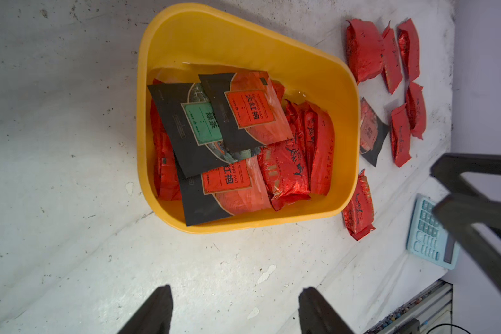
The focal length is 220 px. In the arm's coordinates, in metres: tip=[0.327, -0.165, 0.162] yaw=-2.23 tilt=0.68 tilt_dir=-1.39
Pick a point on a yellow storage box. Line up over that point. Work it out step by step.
Yellow storage box: pixel (236, 30)
Where the gripper would land: (172, 231)
Gap right in the image ≈ 0.039 m
Gap up in the image ≈ 0.167 m
Image right, in the arm's axes = (cos(yaw), sin(yaw)) = (cos(-2.23), sin(-2.23)) = (-0.612, -0.790)
Image up, in the arm's axes = (-sin(yaw), cos(yaw)) = (0.790, -0.612)
Move = gap right × image right + gap up × image up = 0.039 × (-0.612, -0.790) + 0.167 × (0.790, -0.612) = (0.108, -0.133) m
Goal = tip + move = (0.327, -0.165) + (0.108, -0.133) = (0.435, -0.298) m
Length of the move = √(0.108² + (-0.133)²) = 0.171 m
Already lined up (within 0.02 m)? 0.171 ≥ 0.02, so no
